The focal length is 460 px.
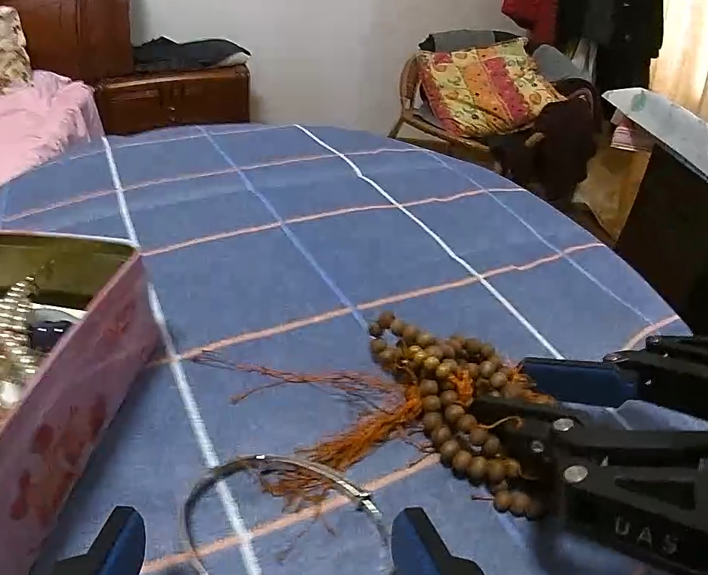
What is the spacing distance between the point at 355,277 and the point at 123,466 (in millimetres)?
160

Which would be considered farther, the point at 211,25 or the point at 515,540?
the point at 211,25

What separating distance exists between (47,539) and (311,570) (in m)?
0.091

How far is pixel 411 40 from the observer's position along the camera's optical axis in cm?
195.1

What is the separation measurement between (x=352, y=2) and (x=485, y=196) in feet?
6.038

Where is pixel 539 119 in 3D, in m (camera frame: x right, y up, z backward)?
(0.548, 0.508, -1.211)

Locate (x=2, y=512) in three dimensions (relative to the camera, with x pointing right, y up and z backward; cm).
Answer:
(-9.6, -5.8, -8.8)

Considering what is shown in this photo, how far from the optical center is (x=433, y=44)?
1.466m

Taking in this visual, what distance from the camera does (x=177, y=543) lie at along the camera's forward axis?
0.403 feet

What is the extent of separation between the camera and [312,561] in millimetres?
128

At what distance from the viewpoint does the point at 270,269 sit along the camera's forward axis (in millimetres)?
253

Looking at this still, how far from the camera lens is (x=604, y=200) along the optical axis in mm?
2008

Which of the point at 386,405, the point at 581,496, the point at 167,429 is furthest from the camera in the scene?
the point at 386,405

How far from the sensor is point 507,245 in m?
0.320

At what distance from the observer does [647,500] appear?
92 mm

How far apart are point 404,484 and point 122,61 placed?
68.44 inches
